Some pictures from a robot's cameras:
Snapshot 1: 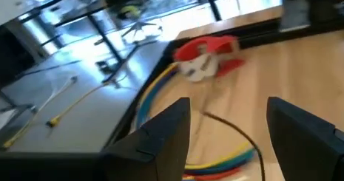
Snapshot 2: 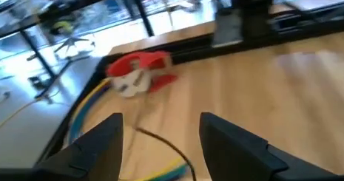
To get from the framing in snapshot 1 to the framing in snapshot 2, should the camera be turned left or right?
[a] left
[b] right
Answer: [b] right
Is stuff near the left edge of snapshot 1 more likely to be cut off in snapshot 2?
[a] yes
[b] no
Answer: [a] yes
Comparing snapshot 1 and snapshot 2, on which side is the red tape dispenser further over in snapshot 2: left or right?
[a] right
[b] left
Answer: [b] left
